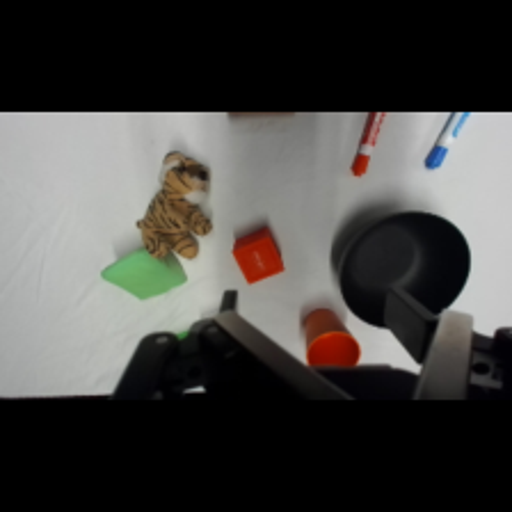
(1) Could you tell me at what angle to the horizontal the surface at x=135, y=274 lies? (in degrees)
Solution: 34°
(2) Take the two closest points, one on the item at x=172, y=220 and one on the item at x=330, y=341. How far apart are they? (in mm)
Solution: 201 millimeters
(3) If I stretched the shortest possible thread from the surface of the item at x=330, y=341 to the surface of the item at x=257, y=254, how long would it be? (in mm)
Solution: 103 millimeters
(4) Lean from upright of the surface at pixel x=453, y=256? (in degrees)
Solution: 24°
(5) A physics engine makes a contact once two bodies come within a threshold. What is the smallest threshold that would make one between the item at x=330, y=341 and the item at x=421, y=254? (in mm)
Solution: 21 millimeters
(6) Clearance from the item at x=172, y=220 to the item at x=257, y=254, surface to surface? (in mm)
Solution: 39 millimeters
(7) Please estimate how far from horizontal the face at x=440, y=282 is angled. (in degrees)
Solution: 65°
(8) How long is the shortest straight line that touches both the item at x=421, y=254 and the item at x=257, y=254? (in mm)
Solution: 76 millimeters
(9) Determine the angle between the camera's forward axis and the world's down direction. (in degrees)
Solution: 19°
